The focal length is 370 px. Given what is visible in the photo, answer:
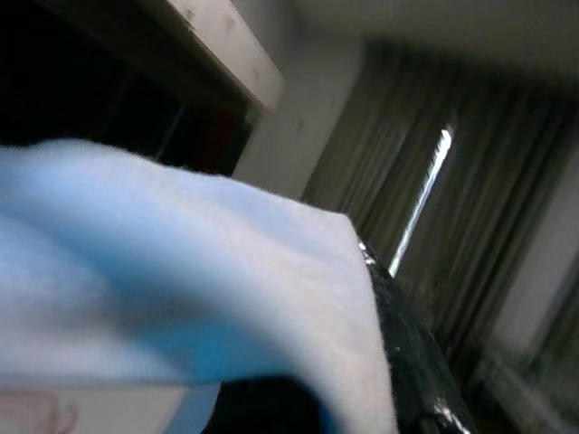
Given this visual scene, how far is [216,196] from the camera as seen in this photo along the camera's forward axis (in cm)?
7.2

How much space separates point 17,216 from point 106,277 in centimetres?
1.8

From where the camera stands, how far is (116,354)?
0.063 m

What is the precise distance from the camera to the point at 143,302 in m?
0.062

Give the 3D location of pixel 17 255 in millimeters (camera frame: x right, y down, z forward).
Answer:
(-45, 7, 61)

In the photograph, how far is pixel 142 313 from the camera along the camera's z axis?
0.206 feet

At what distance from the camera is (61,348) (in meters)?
0.062

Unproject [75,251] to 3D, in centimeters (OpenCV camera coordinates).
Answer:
(-3.6, 0.6, 6.1)

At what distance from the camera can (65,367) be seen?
0.063 metres

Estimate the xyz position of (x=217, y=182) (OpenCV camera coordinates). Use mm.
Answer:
(-15, -7, 75)

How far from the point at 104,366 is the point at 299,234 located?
0.042 m

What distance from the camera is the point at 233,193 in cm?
7.3

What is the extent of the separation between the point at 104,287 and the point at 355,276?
0.044 m

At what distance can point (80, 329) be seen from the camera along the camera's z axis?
0.203 ft

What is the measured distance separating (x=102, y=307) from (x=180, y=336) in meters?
0.014

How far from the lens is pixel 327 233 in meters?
0.074
